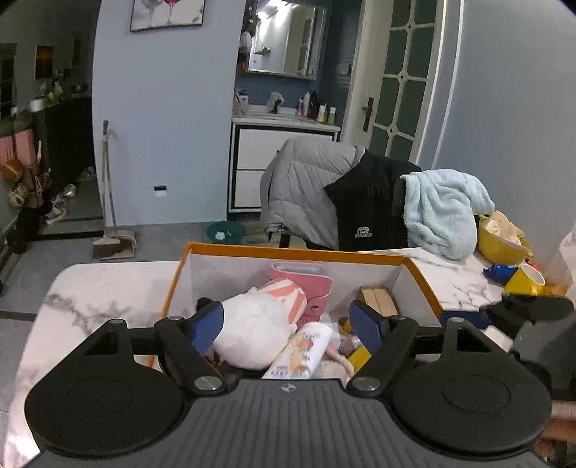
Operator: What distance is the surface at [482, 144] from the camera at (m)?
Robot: about 1.092 metres
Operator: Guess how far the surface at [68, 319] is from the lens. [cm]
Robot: about 29.9 centimetres
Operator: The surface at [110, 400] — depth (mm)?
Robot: about 43 millimetres
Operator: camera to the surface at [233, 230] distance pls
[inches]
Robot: about 67.1 inches
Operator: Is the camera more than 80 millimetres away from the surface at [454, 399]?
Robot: no
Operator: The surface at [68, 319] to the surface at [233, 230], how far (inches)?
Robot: about 55.9 inches
